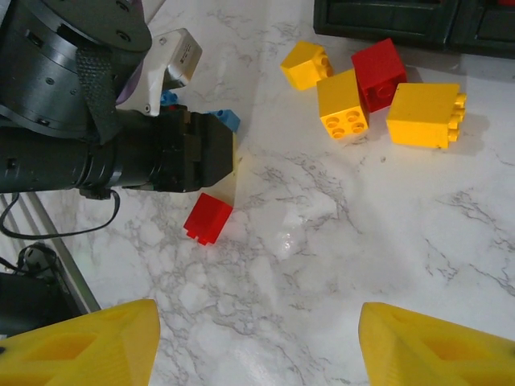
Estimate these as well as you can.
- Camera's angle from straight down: 38°
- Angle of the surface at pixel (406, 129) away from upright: 2°
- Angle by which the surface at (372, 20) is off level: 48°
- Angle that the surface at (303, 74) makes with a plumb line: 0°
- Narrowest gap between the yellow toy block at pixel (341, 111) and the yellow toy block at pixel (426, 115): 22 millimeters
